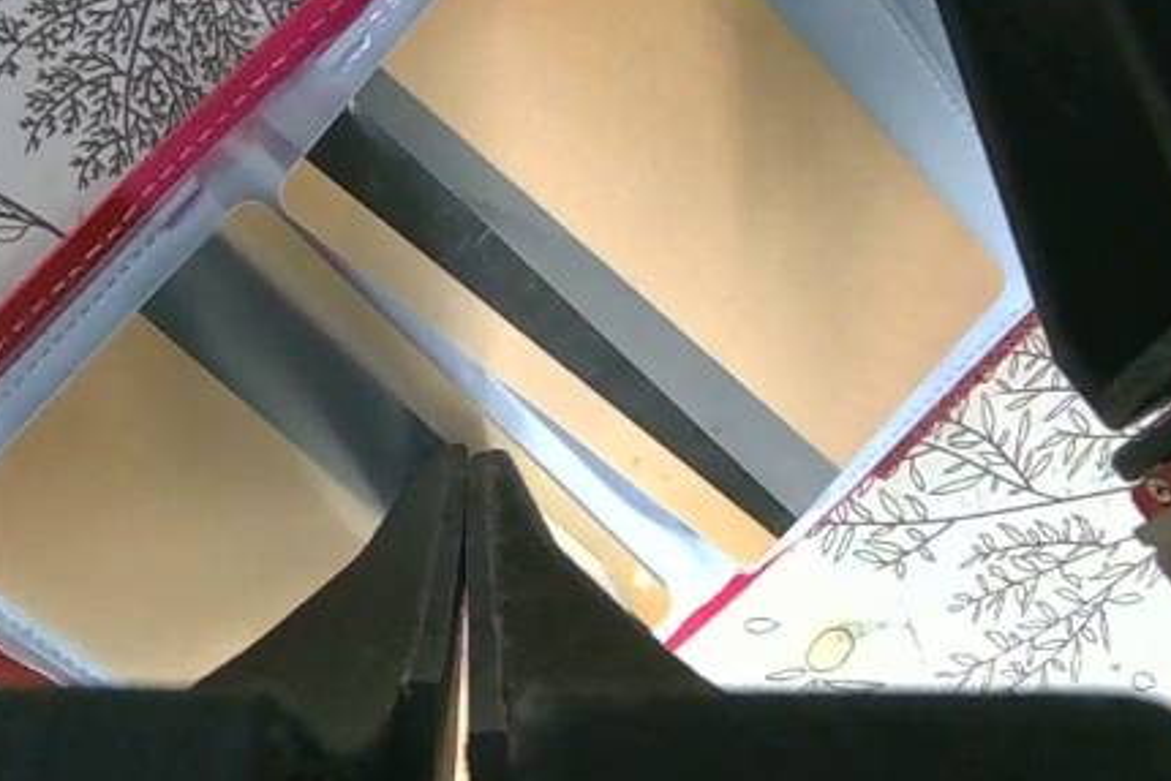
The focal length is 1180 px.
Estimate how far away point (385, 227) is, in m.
0.141
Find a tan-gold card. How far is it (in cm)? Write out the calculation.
Location: (605, 61)
Edges: (608, 264), (805, 45)
Apparent span = √((805 − 608)² + (264 − 45)²) = 295 px
Physical span ≈ 3.7 cm
Distance = focal length × physical span ÷ apparent span = 1180 × 3.7 ÷ 295 = 14.8 cm
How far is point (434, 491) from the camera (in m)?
0.125
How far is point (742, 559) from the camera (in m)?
0.171
